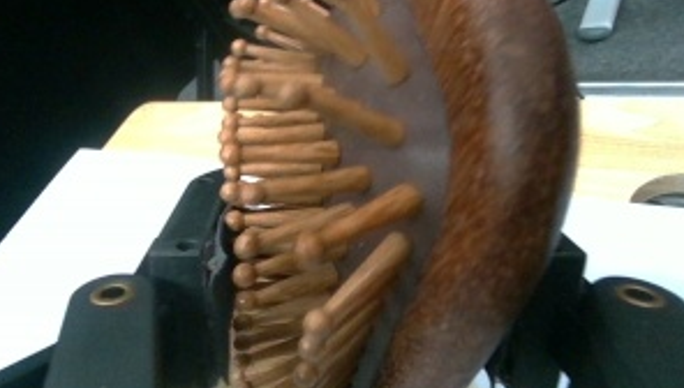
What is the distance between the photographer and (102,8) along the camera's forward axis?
1174 mm

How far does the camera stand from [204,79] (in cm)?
145.2

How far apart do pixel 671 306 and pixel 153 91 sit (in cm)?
142.5

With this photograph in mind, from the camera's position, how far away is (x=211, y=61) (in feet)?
4.748

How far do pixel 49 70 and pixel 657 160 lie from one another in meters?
1.179

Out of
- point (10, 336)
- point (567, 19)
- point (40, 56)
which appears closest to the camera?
point (10, 336)

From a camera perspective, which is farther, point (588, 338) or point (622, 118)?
point (622, 118)

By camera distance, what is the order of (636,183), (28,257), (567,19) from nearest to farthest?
(636,183), (28,257), (567,19)

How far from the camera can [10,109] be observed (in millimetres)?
1015

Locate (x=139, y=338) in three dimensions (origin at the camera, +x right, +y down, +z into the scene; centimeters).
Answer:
(-2.5, 1.8, 6.0)

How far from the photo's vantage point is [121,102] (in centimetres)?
125.5

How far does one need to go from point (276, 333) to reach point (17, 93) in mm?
1196

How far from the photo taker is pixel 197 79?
1476 millimetres

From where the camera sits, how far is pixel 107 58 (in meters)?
1.204

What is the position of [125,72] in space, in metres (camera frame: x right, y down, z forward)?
(-0.566, -0.319, 1.259)

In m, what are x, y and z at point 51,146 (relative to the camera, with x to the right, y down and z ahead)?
(-0.674, -0.110, 1.102)

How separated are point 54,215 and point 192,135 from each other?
157 millimetres

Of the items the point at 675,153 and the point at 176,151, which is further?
the point at 176,151

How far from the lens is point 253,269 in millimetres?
80

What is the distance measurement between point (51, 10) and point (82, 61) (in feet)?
0.420

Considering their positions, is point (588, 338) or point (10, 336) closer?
point (588, 338)

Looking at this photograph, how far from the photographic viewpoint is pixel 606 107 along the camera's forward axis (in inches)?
13.41

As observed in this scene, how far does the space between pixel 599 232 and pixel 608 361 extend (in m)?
0.227
